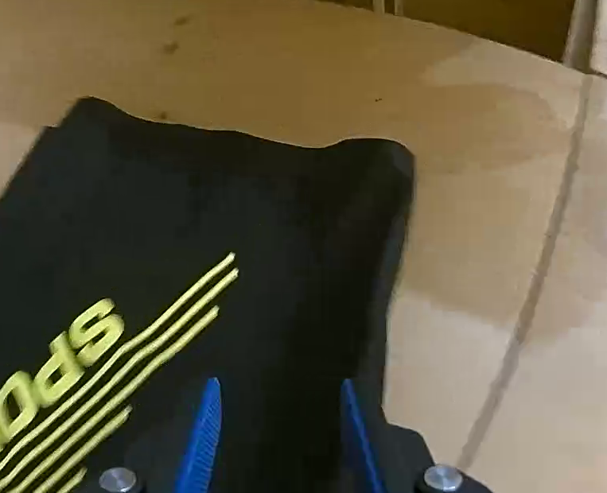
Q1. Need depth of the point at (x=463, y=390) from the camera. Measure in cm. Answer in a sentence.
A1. The range from the camera to the point at (x=463, y=390) is 16.9 cm.

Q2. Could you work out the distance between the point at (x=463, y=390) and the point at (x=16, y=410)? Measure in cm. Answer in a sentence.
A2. The estimated distance from the point at (x=16, y=410) to the point at (x=463, y=390) is 18.3 cm.

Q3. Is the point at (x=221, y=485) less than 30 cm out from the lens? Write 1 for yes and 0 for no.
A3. 1

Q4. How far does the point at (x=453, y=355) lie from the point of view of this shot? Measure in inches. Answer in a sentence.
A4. From the lens, the point at (x=453, y=355) is about 7.0 in away.

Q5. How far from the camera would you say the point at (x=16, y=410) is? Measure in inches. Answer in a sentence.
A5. From the viewpoint of this photo, the point at (x=16, y=410) is 6.9 in away.

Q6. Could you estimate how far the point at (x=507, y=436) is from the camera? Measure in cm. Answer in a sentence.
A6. The camera is separated from the point at (x=507, y=436) by 15.7 cm.

